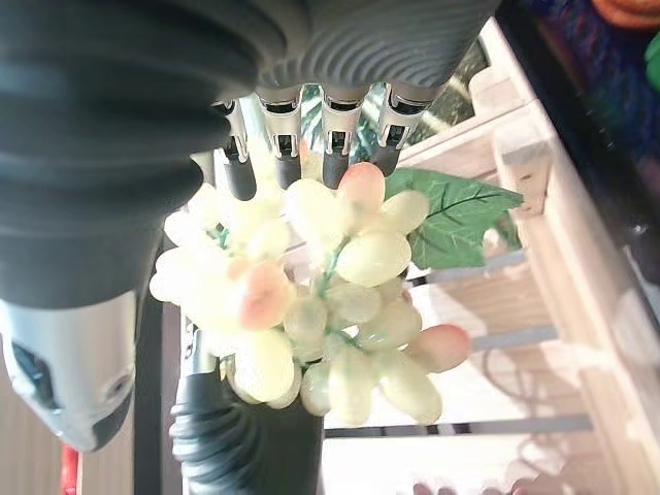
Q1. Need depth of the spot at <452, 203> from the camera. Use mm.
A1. I'd say 189 mm.

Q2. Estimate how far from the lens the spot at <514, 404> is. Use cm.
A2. It's about 29.8 cm away.

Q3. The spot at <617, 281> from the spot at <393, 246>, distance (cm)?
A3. Estimated: 17.1 cm.

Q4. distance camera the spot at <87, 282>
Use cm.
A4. I'd estimate 6.2 cm.

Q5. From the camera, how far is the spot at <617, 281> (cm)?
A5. That's 19.9 cm.

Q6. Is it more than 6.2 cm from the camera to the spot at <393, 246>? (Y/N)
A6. Y

